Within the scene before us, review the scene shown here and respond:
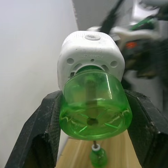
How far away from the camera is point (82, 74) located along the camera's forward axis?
85 mm

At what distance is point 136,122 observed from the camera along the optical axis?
7.3cm

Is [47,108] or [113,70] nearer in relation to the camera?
[47,108]

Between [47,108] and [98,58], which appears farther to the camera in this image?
[98,58]

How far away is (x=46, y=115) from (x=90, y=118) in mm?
25

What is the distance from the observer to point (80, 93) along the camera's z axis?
78mm

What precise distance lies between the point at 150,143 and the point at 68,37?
9.4cm

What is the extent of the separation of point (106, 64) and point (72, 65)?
2.5 centimetres

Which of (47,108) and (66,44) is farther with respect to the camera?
(66,44)

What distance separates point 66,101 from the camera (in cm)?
7.8

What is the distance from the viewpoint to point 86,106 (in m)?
0.071

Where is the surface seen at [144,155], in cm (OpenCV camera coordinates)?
(2.9, 3.4, 6.5)

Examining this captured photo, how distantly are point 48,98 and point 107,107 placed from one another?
34mm

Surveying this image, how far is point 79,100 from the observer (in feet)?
0.244

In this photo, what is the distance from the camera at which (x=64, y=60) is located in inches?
3.83

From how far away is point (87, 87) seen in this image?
79 mm

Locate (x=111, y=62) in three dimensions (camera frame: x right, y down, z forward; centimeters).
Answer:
(2.0, -1.6, 10.2)

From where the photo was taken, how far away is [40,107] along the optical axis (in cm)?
7.2

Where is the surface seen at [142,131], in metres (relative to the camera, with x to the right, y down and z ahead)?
(0.028, 0.023, 0.067)

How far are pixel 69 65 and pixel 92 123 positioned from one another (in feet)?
0.143
